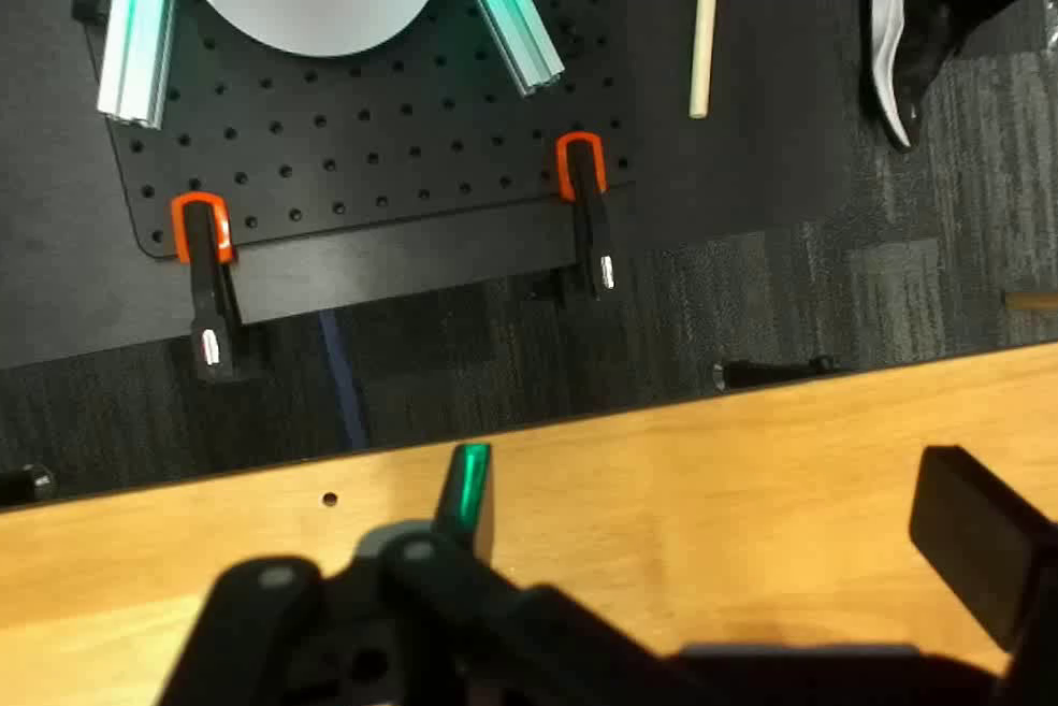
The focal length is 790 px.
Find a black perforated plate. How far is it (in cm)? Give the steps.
Pixel: (383, 135)
Endpoints: (113, 139), (625, 61)
Size in the image = sqrt((625 - 113)^2 + (139 - 61)^2) = 518 px
True size: about 30.7 cm
Depth = focal length * true size / size in the image = 790 * 30.7 / 518 = 46.8 cm
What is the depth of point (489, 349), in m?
1.436
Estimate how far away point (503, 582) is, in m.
0.106
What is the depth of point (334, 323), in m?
1.383
